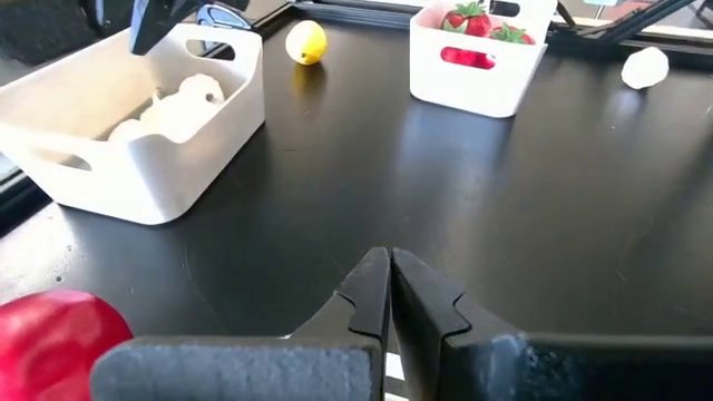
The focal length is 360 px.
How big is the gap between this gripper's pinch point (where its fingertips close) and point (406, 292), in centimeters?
2.8

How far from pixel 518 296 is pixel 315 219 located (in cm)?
15.3

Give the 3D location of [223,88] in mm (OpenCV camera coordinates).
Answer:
(-141, -119, 373)

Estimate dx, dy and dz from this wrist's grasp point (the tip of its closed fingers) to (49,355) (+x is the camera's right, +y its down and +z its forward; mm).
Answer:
(-142, 46, 43)

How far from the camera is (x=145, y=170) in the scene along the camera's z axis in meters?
0.238

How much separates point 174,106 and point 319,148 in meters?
0.130

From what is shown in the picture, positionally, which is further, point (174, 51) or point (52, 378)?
point (174, 51)

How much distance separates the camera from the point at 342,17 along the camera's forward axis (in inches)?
24.00

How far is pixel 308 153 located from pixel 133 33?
17.0 centimetres

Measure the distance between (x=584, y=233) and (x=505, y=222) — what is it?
0.059 metres

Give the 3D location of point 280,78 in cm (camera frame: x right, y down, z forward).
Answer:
(-9.9, -15.7, 45.2)

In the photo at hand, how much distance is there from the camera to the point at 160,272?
244 mm

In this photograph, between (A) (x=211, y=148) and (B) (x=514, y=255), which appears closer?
(B) (x=514, y=255)

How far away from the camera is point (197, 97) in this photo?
328 mm

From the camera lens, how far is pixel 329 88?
43.4 centimetres

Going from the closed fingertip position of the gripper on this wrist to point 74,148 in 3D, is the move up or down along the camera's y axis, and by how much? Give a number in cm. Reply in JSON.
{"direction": "up", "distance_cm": 5.3}

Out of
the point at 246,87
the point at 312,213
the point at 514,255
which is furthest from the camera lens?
the point at 246,87

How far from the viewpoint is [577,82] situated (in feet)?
1.484

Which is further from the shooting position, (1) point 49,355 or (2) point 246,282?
(2) point 246,282

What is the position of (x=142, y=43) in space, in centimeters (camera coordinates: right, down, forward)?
(-17.9, -13.1, 29.5)

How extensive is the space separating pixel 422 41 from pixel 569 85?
0.216 m

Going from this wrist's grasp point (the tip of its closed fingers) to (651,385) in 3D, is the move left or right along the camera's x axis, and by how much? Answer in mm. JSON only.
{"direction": "right", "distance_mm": 19}

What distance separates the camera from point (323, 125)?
37.7 centimetres

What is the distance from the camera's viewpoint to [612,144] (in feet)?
1.177

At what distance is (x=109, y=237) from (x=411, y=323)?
0.270 metres

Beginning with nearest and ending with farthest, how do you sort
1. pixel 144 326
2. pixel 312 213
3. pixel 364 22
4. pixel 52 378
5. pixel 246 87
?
pixel 52 378 < pixel 144 326 < pixel 312 213 < pixel 246 87 < pixel 364 22

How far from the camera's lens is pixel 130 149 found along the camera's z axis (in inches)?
8.72
